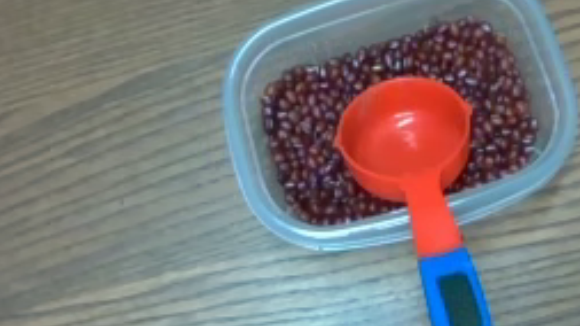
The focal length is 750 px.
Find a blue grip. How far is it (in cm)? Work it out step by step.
Location: (448, 272)
Endpoints: (432, 318), (488, 303)
Span in the image = sqrt((488 - 432)^2 + (318 - 303)^2) = 58 px
True span ≈ 2.3 cm
Distance = focal length * true span / span in the image = 750 * 2.3 / 58 = 29.7 cm
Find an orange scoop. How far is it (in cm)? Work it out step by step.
Location: (402, 138)
Endpoints: (348, 164), (462, 170)
Span in the image = sqrt((462 - 348)^2 + (170 - 164)^2) = 114 px
True span ≈ 5.9 cm
Distance = focal length * true span / span in the image = 750 * 5.9 / 114 = 38.8 cm
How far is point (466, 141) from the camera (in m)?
0.356
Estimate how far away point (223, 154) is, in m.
0.425
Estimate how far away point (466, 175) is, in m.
0.377
